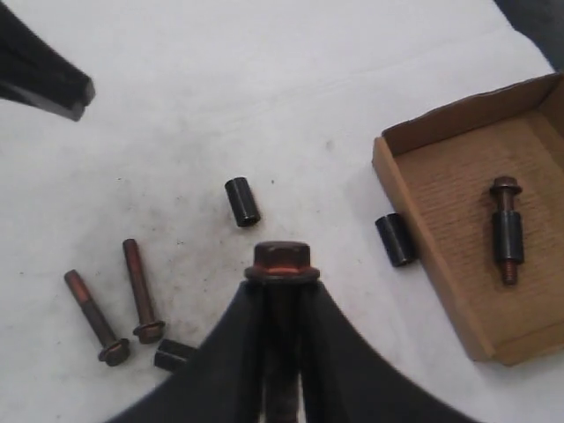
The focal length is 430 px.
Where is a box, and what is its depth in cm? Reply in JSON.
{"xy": [439, 160], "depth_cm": 33.1}
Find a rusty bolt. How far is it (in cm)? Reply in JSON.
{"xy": [280, 260], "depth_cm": 11.1}
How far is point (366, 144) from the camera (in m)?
0.341
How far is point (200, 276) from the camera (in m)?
0.308
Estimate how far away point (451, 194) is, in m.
0.320
